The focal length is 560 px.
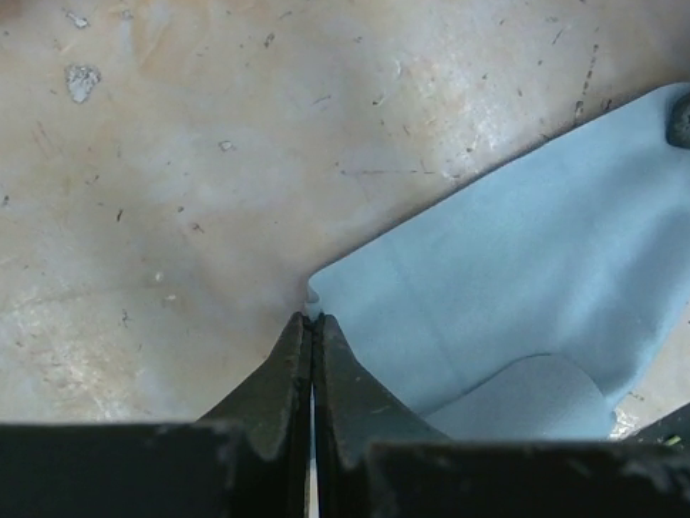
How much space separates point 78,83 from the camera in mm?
134

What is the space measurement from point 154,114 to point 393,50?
2.49 inches

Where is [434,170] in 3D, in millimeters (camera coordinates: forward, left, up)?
(150, -24, 24)

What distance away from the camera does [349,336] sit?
5.96 inches

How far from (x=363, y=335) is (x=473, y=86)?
0.072m

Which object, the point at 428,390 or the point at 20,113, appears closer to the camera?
the point at 20,113

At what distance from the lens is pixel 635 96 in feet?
0.506

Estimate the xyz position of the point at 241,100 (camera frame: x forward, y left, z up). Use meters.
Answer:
(0.140, 0.027, 0.040)

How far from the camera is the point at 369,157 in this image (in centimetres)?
14.7

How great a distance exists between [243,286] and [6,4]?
0.090 metres

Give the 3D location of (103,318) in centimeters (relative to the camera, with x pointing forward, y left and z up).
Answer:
(14.4, 6.5, -1.6)

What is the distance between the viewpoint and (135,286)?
0.473 ft

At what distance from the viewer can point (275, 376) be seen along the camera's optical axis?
10.0cm

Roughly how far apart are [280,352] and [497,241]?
0.230ft

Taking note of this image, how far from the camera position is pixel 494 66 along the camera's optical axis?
0.148 metres

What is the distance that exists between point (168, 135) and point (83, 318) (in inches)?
2.10

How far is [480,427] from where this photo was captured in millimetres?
150

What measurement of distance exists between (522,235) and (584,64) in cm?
4.8

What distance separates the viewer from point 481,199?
0.495ft
